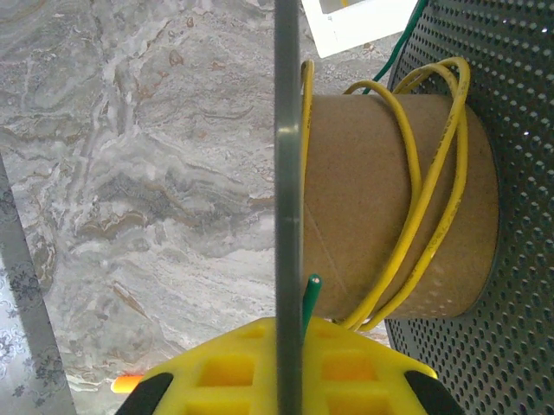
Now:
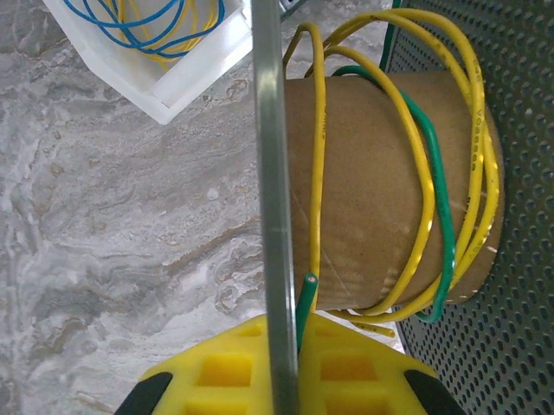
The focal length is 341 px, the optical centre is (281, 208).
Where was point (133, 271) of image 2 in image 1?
[216, 191]
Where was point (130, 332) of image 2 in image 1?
[188, 247]
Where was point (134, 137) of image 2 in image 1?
[273, 56]
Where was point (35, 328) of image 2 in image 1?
[94, 206]
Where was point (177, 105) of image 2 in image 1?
[347, 42]
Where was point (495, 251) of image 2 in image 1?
moved
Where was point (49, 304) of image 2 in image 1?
[117, 190]
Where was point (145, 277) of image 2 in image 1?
[227, 201]
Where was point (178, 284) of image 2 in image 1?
[258, 220]
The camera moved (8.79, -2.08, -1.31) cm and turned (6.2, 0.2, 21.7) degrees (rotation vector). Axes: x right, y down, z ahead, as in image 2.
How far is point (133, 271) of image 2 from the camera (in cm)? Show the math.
Match in image 1: (216, 191)
Lens distortion: small
Without the rotation = (216, 191) rotated by (-6.2, -0.2, -21.7) degrees = (220, 253)
Parallax in x = 220 - 133 = 87 px
Pixels from centre = 220 - 281 = -61 px
Depth = (focal length * move right - pixels from centre * move ahead) / parallax = (341 * 8.79 - (-61) * (-1.31)) / 87 = (2997.39 - 79.91) / 87 = 2917.48 / 87 = 33.5 cm
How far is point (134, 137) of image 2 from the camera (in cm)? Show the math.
Match in image 1: (273, 56)
Lens distortion: small
Without the rotation = (273, 56) rotated by (-6.2, -0.2, -21.7) degrees = (225, 111)
Parallax in x = 225 - 134 = 91 px
Pixels from centre = 225 - 281 = -56 px
Depth = (focal length * move right - pixels from centre * move ahead) / parallax = (341 * 8.79 - (-56) * (-1.31)) / 91 = (2997.39 - 73.36) / 91 = 2924.03 / 91 = 32.1 cm
